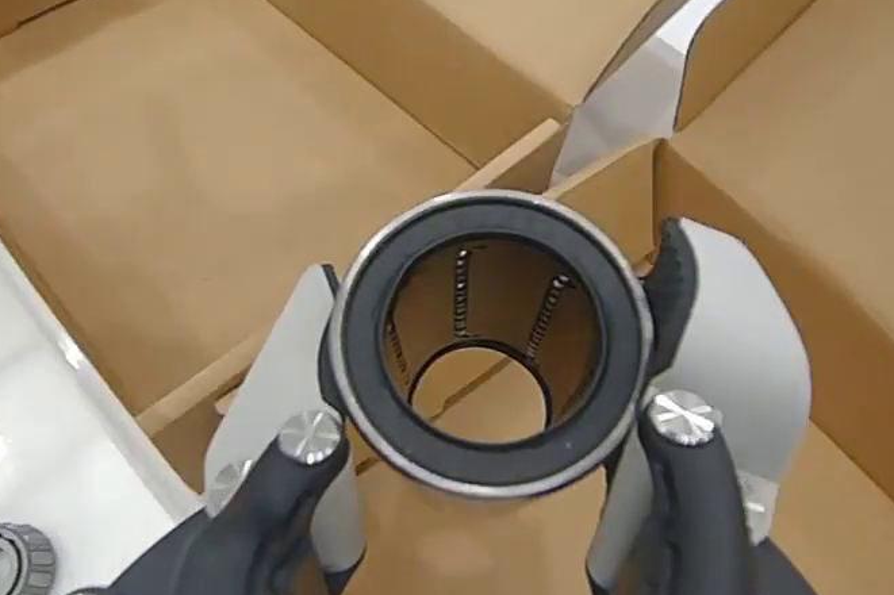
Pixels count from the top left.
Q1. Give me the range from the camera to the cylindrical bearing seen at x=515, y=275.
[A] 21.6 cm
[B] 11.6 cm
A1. [B]

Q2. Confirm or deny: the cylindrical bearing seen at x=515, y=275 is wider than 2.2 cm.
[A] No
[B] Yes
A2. [B]

